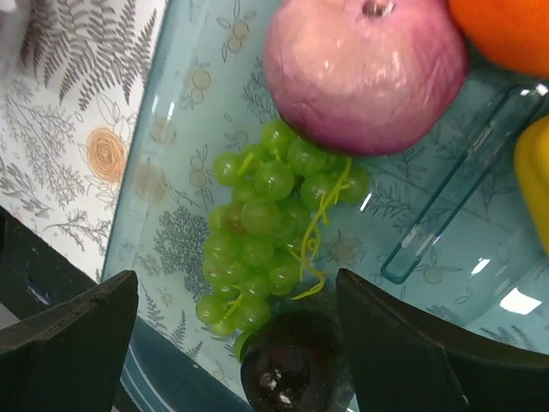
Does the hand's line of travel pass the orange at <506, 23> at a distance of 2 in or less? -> no
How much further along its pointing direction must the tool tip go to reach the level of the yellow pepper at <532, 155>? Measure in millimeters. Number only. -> 25
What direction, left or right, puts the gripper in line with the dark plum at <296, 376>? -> right
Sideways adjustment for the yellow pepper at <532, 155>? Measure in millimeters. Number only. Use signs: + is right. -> +105
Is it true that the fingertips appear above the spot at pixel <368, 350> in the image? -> yes
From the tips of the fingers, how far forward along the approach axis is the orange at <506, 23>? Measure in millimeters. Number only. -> 37
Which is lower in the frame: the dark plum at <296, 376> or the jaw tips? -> the dark plum at <296, 376>
